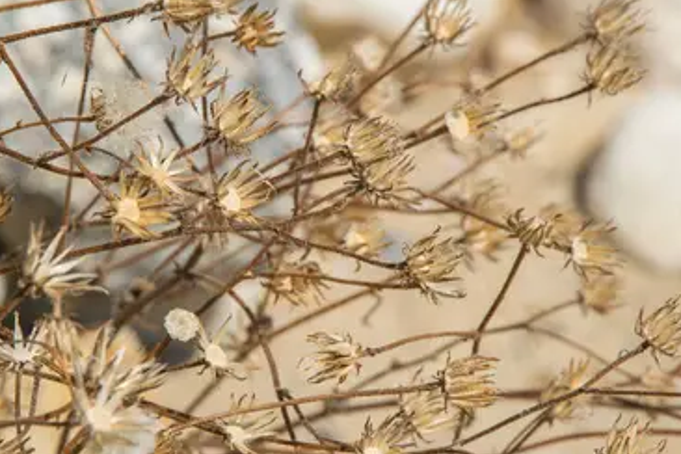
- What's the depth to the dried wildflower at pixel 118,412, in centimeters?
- roughly 29.5cm
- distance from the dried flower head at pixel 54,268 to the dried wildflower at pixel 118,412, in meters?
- roughly 0.026m
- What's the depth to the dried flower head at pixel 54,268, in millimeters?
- roughly 301mm
